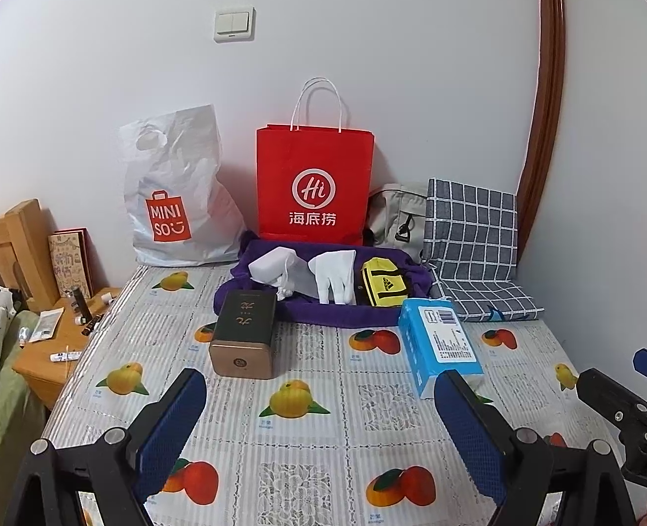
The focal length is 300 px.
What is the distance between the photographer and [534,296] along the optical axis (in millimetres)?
717

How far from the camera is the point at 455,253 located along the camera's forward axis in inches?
23.83

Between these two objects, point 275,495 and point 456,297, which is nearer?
point 275,495

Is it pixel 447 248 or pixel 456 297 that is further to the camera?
pixel 447 248

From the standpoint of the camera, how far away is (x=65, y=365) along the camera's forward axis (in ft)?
1.634

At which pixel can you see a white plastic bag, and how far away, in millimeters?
(177,193), 485 millimeters

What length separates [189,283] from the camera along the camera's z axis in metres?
0.550

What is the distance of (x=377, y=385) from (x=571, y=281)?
59.5 cm

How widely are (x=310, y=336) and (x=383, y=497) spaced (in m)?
0.268

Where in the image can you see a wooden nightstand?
(44, 366)

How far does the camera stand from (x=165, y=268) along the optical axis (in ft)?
1.925

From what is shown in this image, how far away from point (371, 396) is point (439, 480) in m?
0.149

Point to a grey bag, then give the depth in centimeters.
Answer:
(397, 215), 65.2 centimeters

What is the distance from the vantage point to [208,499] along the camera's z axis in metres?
0.231

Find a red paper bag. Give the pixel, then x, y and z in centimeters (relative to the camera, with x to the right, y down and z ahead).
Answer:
(313, 183), at (-1.9, -15.8, 58.9)

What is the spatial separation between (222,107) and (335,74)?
0.261m

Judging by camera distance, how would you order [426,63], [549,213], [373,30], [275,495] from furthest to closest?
1. [549,213]
2. [426,63]
3. [373,30]
4. [275,495]

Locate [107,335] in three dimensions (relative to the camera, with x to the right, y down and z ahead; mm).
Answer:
(-366, 114, 407)

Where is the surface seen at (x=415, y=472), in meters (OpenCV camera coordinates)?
(0.109, 0.240, 0.280)

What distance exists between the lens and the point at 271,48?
0.541 meters

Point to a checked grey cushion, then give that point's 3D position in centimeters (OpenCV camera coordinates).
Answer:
(474,247), at (33.3, -3.9, 61.5)

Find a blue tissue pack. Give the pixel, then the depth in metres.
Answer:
[439,346], 0.386 metres

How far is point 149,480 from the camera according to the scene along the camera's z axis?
2.20 inches
